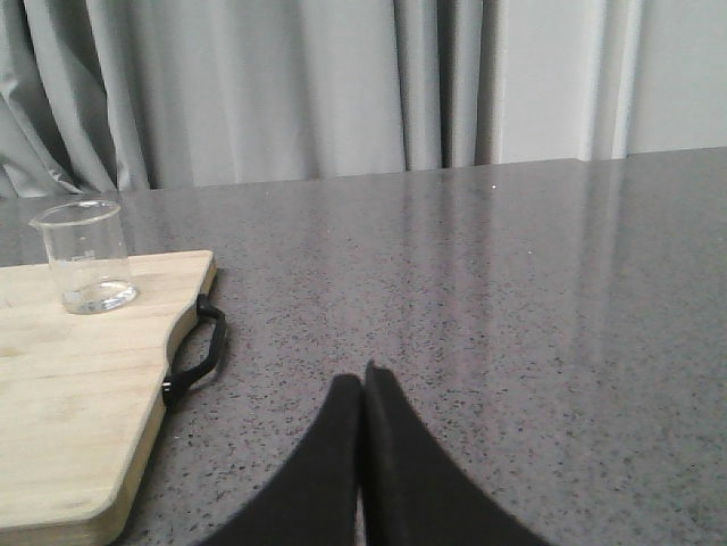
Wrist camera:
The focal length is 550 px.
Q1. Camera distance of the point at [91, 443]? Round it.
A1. approximately 9 inches

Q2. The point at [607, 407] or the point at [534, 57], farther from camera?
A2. the point at [534, 57]

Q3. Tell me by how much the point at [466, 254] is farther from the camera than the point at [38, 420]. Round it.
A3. approximately 8 inches

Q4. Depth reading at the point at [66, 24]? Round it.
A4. approximately 26 inches

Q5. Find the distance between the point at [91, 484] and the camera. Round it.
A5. approximately 8 inches

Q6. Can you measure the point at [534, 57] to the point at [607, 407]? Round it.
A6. approximately 23 inches

